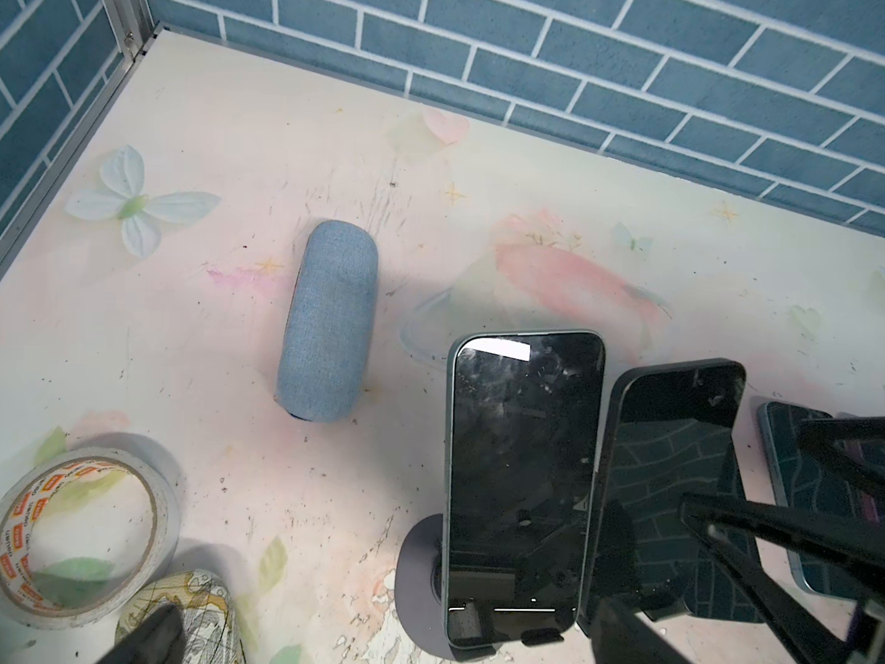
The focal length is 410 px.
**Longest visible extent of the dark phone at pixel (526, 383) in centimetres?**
14.1

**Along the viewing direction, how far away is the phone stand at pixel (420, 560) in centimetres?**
28.0

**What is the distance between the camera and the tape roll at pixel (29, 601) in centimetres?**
22.4

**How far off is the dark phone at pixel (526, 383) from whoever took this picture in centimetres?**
17.9

